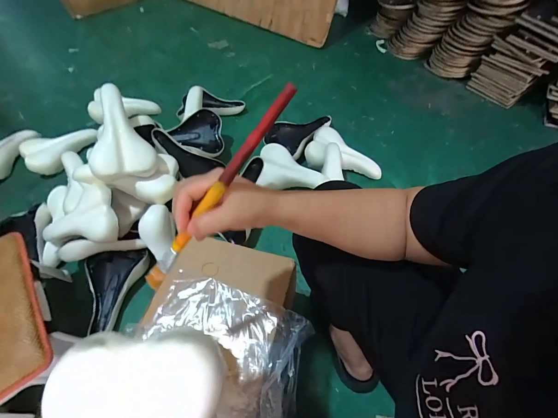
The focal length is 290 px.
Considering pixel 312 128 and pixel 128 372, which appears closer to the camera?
pixel 128 372

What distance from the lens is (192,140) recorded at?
39.40 inches

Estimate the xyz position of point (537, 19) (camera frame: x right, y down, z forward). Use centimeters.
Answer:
(89.2, -65.5, 99.0)

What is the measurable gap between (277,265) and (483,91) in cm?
117.9

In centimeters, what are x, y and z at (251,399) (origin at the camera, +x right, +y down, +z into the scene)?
(-4.2, 29.6, 44.4)

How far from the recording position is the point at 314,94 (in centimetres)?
122.6

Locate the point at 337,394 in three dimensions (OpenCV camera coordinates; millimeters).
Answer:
(136, 431, 665)

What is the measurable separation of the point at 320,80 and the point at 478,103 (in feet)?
2.124

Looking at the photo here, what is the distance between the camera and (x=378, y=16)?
136.6 centimetres

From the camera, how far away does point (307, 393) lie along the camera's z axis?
2.183 feet

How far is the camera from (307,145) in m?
0.998

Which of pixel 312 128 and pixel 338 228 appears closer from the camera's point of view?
pixel 338 228

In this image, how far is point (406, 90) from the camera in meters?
1.185

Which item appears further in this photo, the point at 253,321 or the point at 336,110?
the point at 336,110

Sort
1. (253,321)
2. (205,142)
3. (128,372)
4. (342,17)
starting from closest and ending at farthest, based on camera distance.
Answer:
(128,372), (253,321), (205,142), (342,17)

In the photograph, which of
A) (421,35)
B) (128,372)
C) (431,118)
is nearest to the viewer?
(128,372)

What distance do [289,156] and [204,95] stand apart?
45.6 centimetres

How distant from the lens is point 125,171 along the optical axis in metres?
0.723

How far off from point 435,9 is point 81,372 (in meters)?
1.587

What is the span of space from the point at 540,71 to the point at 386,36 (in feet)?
2.315

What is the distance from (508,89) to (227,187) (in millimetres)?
1279

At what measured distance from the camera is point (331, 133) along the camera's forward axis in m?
1.008

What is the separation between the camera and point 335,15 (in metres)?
1.595
